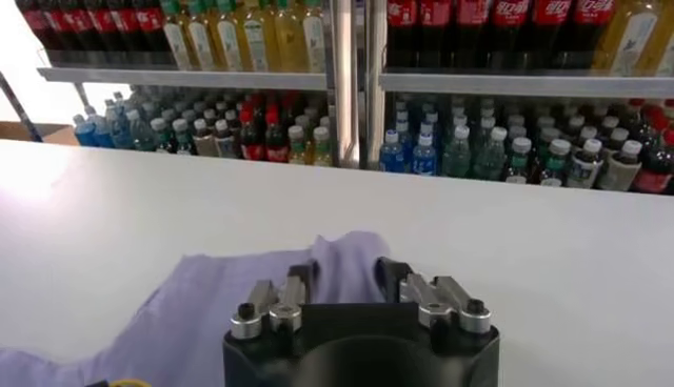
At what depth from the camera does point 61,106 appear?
6.284 feet

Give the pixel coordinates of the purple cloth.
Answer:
(226, 304)

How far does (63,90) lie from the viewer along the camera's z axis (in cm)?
190.3

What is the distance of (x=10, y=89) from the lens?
96.7cm

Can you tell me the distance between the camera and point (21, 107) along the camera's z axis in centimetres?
99.9
